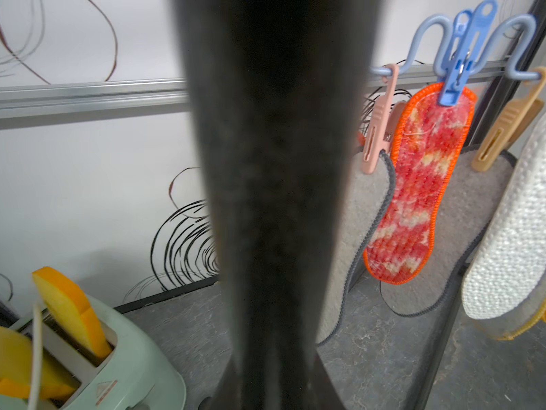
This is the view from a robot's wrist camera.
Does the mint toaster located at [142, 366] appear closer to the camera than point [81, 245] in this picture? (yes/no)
Yes

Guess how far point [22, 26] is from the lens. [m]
0.274 meters

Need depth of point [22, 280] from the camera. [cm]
43.0 centimeters

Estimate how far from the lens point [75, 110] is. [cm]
30.8 centimeters

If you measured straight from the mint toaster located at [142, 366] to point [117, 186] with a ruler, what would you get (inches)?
11.1 inches

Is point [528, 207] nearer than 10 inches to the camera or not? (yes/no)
Yes

